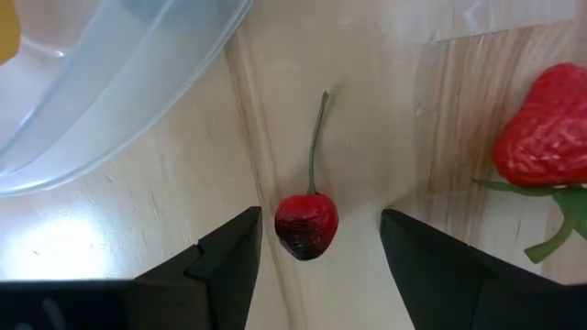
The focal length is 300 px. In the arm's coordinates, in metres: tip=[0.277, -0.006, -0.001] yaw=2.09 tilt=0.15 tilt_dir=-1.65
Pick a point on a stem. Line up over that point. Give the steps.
Stem: pixel (313, 192)
Spot straight below the gripper: (323, 220)
Gap right in the picture ≈ -0.004 m
Gap up in the picture ≈ 0.011 m
Picture right, in the arm's axes = (cos(yaw), sin(yaw)) = (cos(2.09), sin(2.09)) = (-0.496, 0.868)
Picture up, in the arm's axes = (-sin(yaw), cos(yaw)) = (-0.868, -0.496)
Move = gap right · picture right + gap up · picture up = -0.004 · (-0.496, 0.868) + 0.011 · (-0.868, -0.496) = (-0.008, -0.009) m
Goal = tip + move = (0.277, -0.006) + (-0.008, -0.009) = (0.269, -0.015) m
Length of the move = √((-0.008)² + (-0.009)²) = 0.012 m
Lined up to begin with (within 0.02 m)? 0.012 < 0.02, so yes
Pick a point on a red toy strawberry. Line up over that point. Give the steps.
Red toy strawberry: pixel (541, 145)
Spot straight below the gripper: (323, 220)
Gap right in the picture ≈ 0.054 m
Gap up in the picture ≈ 0.034 m
Picture right, in the arm's axes = (cos(yaw), sin(yaw)) = (cos(2.09), sin(2.09)) = (-0.496, 0.868)
Picture up, in the arm's axes = (-sin(yaw), cos(yaw)) = (-0.868, -0.496)
Move = gap right · picture right + gap up · picture up = 0.054 · (-0.496, 0.868) + 0.034 · (-0.868, -0.496) = (-0.056, 0.030) m
Goal = tip + move = (0.277, -0.006) + (-0.056, 0.030) = (0.221, 0.024) m
Length of the move = √((-0.056)² + 0.030²) = 0.064 m
Lined up to begin with (within 0.02 m)? 0.064 ≥ 0.02, so no
